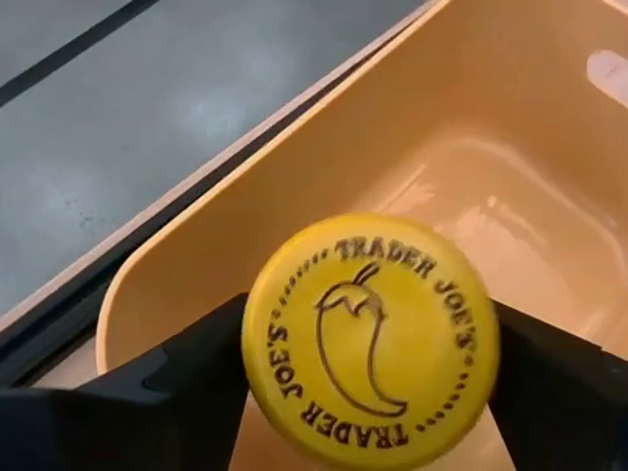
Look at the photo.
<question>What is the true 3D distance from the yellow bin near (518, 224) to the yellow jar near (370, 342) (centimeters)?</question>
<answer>15.1 cm</answer>
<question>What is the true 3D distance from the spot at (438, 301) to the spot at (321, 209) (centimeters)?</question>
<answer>10.8 cm</answer>
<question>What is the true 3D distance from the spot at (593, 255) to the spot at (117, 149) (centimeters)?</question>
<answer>105.5 cm</answer>
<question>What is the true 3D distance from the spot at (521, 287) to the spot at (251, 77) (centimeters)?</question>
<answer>99.6 cm</answer>
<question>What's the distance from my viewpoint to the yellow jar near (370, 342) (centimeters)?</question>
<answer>7.8 cm</answer>
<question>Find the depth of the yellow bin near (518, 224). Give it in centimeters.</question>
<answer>20.0 cm</answer>
